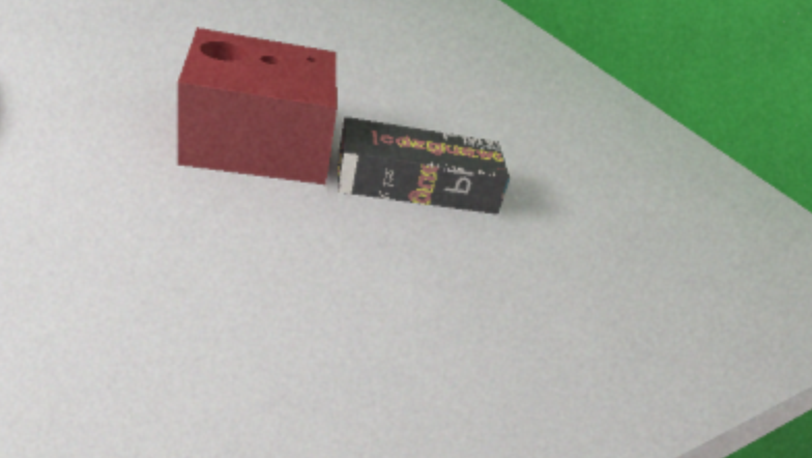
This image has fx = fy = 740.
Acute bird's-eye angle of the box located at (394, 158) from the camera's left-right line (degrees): 4
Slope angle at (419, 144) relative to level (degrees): 0
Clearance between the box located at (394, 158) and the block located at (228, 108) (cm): 0.7
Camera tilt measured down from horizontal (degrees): 34
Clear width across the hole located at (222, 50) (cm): 2.6
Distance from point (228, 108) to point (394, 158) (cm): 9.7
